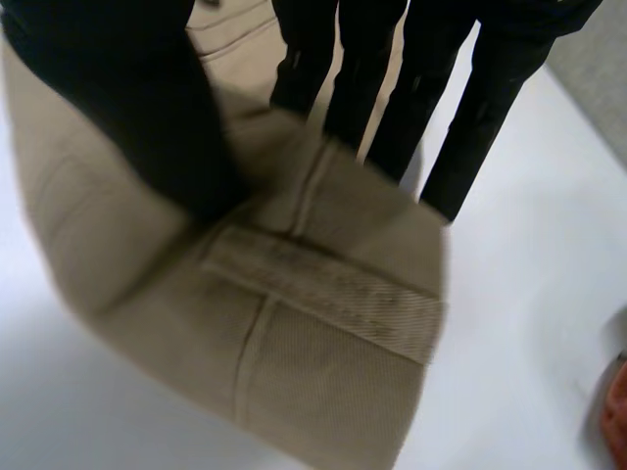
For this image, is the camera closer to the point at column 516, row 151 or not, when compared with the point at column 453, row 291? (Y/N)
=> N.
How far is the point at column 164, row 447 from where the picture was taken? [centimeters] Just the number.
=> 15.4
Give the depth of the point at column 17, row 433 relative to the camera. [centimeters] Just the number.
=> 13.8
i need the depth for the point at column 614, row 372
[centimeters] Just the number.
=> 30.9
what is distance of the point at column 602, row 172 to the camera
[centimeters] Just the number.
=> 49.4
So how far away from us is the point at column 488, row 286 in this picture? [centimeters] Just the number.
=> 28.6
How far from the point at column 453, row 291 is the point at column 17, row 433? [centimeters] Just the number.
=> 24.4
